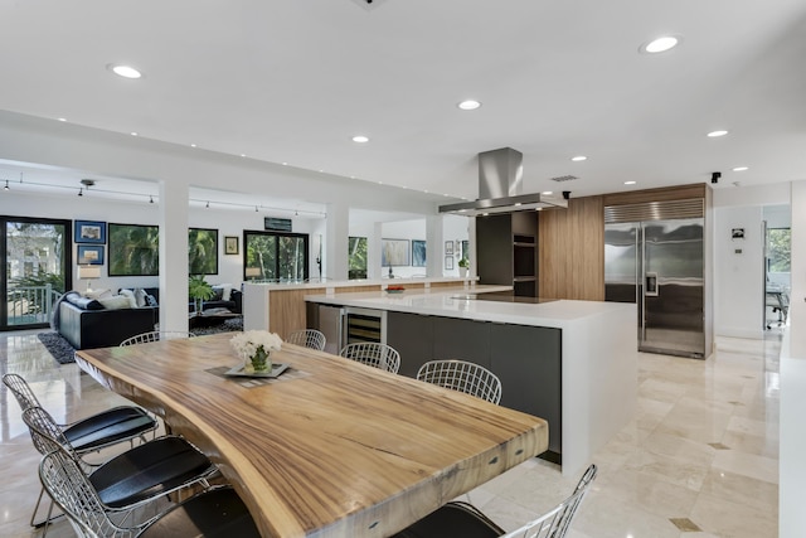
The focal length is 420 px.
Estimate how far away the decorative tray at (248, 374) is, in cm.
191.7
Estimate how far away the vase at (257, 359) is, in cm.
192.4
